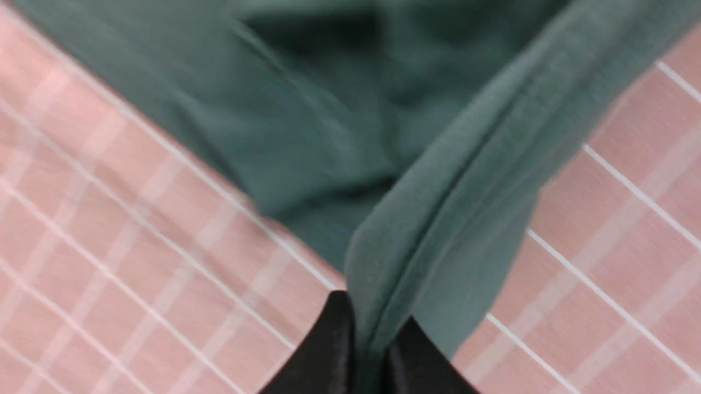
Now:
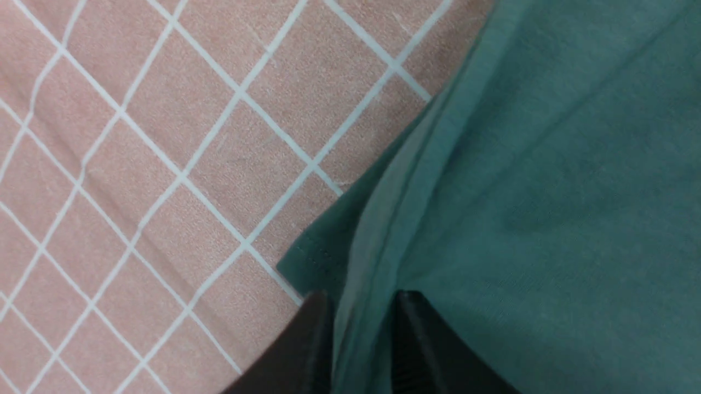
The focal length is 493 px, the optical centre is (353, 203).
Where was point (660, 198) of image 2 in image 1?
out of view
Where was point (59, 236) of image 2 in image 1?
out of view
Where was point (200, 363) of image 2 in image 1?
out of view
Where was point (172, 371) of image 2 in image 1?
out of view
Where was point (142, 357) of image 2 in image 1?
out of view
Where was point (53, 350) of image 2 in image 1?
out of view
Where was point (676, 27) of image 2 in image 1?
out of view
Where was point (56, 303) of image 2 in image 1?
out of view
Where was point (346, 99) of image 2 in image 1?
out of view
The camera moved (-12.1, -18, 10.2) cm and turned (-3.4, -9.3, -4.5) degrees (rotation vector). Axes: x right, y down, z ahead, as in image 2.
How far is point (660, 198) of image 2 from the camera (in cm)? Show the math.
Same point in image 1: out of view, so can't triangulate
Depth by eye ≈ 14.0 cm
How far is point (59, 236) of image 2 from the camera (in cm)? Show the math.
Same point in image 1: out of view, so can't triangulate
Depth by eye ≈ 24.2 cm
